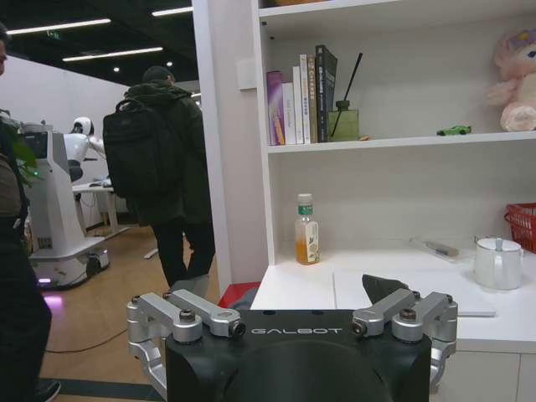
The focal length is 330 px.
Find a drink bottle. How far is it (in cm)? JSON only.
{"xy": [306, 231], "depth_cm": 92.7}
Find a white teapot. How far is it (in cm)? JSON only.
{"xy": [498, 262], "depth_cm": 72.6}
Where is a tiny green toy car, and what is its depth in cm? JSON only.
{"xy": [453, 131], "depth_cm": 86.3}
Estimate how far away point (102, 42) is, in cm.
561.1
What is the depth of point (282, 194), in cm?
115.6
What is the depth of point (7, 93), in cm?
347.6
